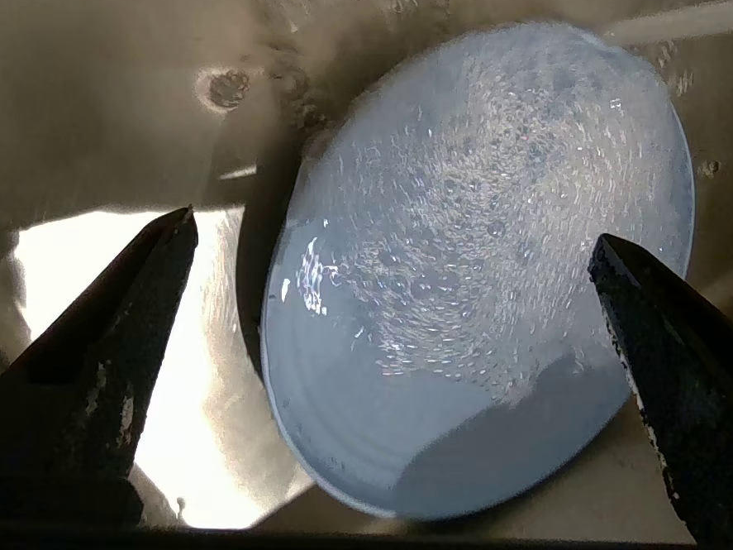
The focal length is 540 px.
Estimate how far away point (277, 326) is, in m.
0.185
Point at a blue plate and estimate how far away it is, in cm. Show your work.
Position in the image: (506, 151)
Endpoints: (363, 510), (577, 29)
Span in pixels = √((577 − 363)² + (510 − 29)²) = 526 px
True span ≈ 19.3 cm
Depth = focal length × true span / span in pixels = 540 × 19.3 / 526 = 19.8 cm
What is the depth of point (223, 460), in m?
0.206
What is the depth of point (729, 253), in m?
0.296
